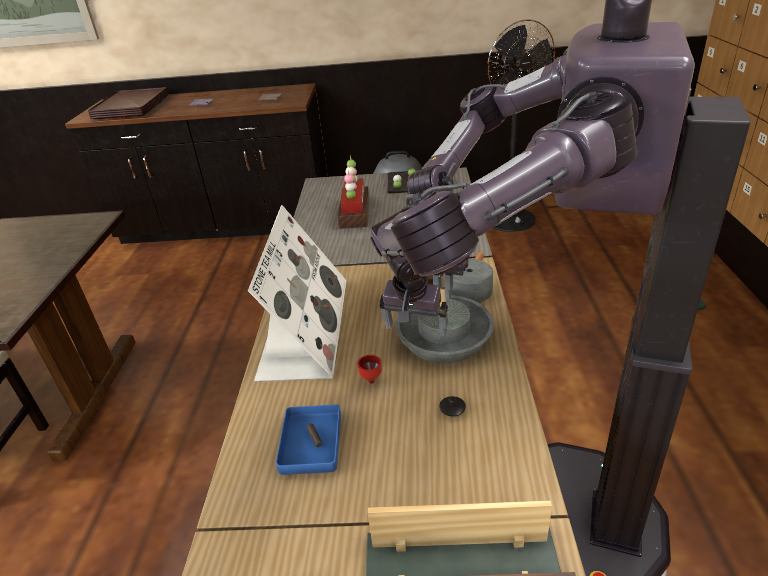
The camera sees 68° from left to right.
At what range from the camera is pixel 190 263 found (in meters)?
3.527

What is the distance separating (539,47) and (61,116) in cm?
306.6

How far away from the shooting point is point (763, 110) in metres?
2.603

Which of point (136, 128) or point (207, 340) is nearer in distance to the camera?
point (207, 340)

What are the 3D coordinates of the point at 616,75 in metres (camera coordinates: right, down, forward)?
(0.347, -0.317, 0.845)

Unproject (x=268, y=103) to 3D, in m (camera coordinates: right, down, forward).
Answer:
(-0.674, -1.076, 3.300)

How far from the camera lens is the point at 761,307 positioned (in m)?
2.745

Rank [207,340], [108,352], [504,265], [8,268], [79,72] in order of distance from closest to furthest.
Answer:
[8,268], [108,352], [207,340], [504,265], [79,72]

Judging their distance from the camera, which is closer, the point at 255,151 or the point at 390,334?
the point at 390,334

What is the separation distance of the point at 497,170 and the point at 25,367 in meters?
2.858

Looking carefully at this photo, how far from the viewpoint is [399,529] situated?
0.950m

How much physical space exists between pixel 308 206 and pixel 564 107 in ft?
4.578

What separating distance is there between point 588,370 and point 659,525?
95.7 cm

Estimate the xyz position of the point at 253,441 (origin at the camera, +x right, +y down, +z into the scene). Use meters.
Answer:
(-0.279, 0.329, 1.211)

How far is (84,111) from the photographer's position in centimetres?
346.6

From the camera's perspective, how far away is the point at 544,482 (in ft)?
3.517

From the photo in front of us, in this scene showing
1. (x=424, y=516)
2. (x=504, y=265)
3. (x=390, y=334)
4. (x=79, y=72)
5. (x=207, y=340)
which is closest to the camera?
(x=424, y=516)

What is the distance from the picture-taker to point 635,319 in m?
1.250

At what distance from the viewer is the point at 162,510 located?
2047 mm

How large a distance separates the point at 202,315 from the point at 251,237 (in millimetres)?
860

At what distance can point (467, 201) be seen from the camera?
71.1 centimetres

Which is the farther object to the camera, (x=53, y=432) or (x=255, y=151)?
(x=255, y=151)

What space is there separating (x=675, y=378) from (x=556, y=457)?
71.1cm
